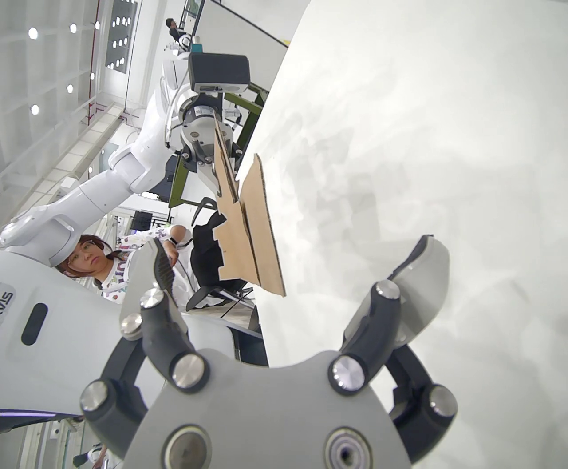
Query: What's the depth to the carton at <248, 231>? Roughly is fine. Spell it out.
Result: seventeen centimetres
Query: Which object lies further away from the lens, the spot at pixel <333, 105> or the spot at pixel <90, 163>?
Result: the spot at pixel <90, 163>
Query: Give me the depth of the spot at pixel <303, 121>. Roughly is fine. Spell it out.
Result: forty-four centimetres
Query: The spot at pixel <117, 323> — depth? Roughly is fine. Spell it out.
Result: forty-two centimetres
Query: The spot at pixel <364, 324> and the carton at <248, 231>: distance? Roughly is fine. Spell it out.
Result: twelve centimetres
